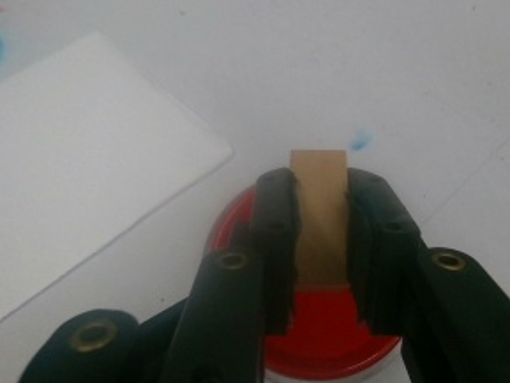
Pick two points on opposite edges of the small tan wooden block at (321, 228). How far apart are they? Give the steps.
Physical size ≈ 3.7 cm
Endpoints: (318, 151), (324, 289)
Size in the image = sqrt((324 - 318)^2 + (289 - 151)^2) = 138 px
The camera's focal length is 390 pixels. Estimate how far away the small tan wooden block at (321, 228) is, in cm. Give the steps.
Depth = focal length * physical size / size in the image = 390 * 3.7 / 138 = 10.5 cm
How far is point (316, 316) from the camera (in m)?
0.131
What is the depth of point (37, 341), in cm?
13.3
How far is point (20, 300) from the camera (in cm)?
13.9
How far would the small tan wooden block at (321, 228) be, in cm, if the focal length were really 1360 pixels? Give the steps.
Depth = focal length * physical size / size in the image = 1360 * 3.7 / 138 = 36.5 cm
